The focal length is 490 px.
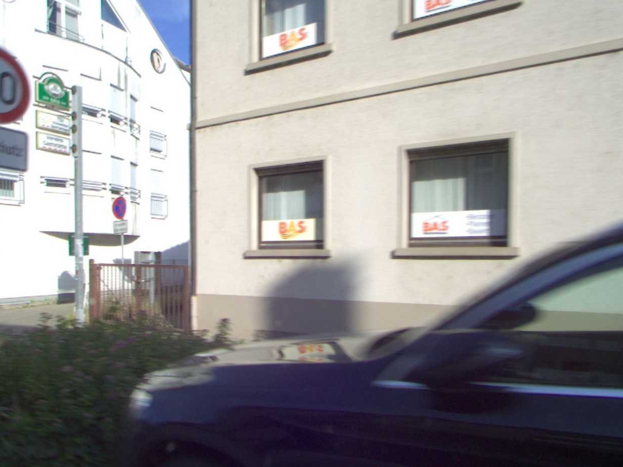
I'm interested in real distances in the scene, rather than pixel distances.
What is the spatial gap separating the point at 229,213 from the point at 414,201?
3270 millimetres

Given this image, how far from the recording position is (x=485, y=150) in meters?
7.33

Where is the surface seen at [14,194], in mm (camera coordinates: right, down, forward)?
(-10072, -1318, 15718)

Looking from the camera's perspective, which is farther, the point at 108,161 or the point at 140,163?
the point at 140,163

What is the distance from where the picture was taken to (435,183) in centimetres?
793

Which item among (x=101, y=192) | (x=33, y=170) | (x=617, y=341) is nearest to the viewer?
(x=617, y=341)

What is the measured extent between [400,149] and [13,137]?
5399 millimetres

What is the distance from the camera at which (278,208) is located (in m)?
9.10

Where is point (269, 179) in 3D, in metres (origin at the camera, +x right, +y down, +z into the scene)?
(-0.80, -0.95, 9.20)

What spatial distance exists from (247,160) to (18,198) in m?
11.3

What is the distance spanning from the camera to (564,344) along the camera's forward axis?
8.55 ft

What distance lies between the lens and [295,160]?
8431mm

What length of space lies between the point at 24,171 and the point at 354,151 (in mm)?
5177

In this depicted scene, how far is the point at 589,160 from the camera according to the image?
22.0 ft

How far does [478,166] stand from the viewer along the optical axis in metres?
7.68

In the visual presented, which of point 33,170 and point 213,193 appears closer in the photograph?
point 33,170

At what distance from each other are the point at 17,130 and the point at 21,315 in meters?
10.6

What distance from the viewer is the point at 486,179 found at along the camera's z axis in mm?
7646

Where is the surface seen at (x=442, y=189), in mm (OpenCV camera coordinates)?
(1938, -620, 7883)

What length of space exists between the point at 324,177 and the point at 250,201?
1.35 meters

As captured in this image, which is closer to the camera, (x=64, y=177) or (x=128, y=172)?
(x=64, y=177)

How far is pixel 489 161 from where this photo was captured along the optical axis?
764cm

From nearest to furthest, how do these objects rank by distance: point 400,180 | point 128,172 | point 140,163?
point 400,180
point 128,172
point 140,163
